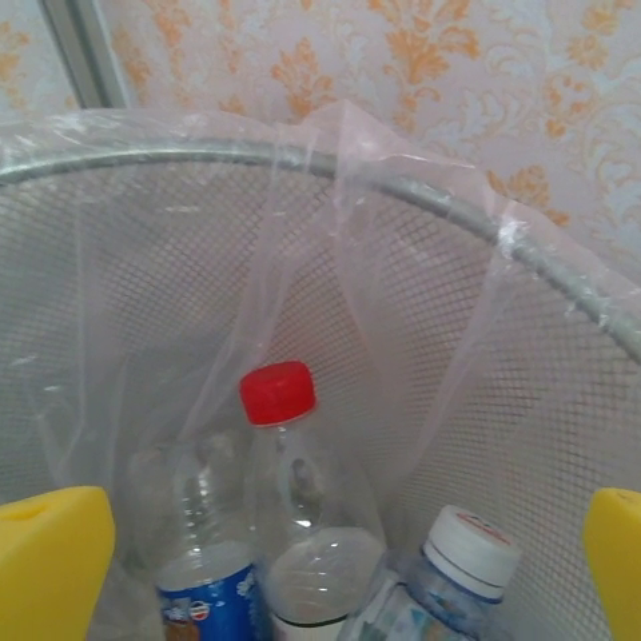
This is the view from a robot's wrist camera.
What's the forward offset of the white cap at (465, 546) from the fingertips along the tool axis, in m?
The white cap at (465, 546) is 0.064 meters ahead.
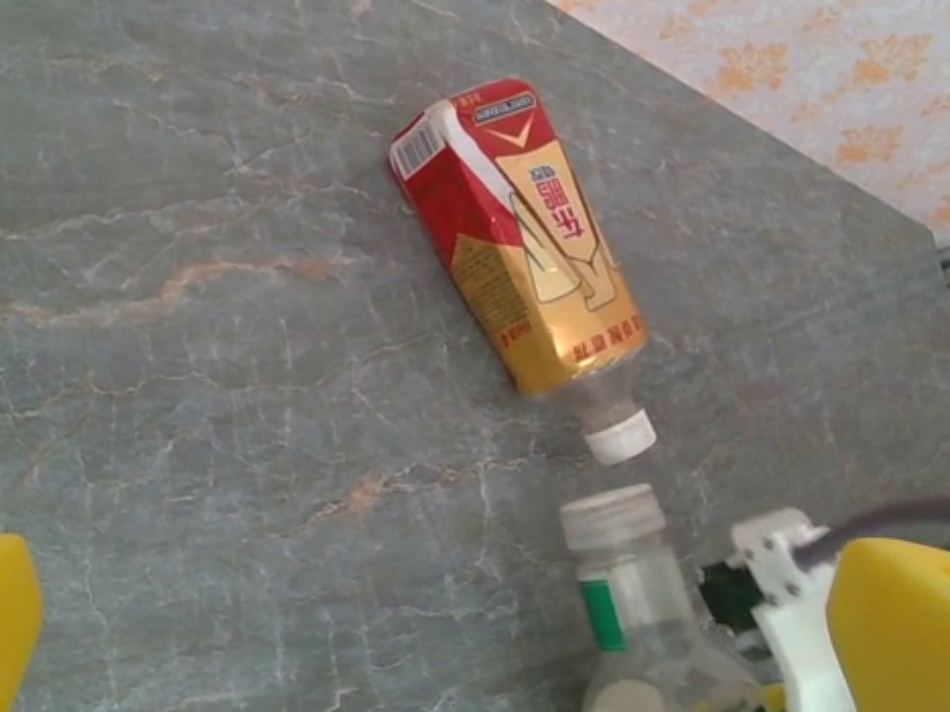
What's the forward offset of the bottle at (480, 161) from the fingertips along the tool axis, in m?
The bottle at (480, 161) is 0.270 meters ahead.
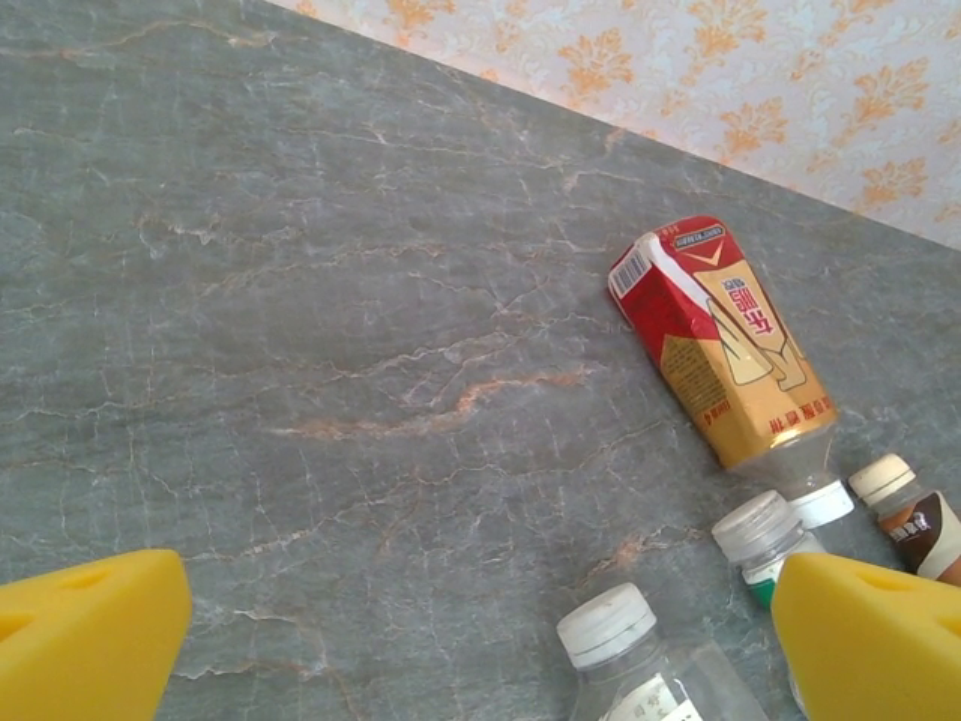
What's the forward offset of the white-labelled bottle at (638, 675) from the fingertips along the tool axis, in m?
The white-labelled bottle at (638, 675) is 0.085 meters ahead.
